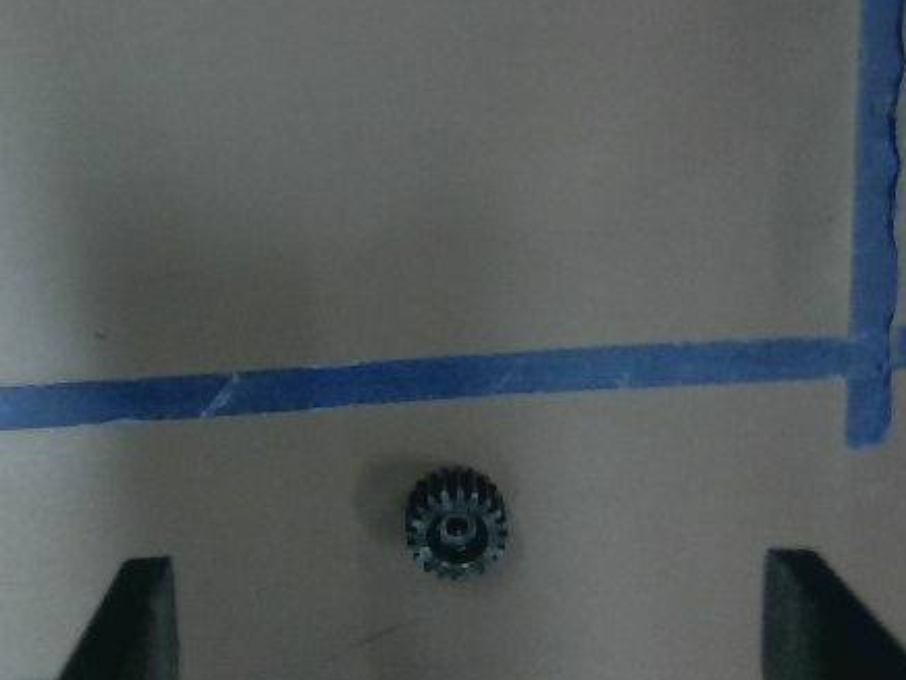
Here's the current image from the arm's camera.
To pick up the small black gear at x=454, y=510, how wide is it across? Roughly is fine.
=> around 2 centimetres
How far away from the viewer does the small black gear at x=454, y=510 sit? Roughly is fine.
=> around 21 centimetres
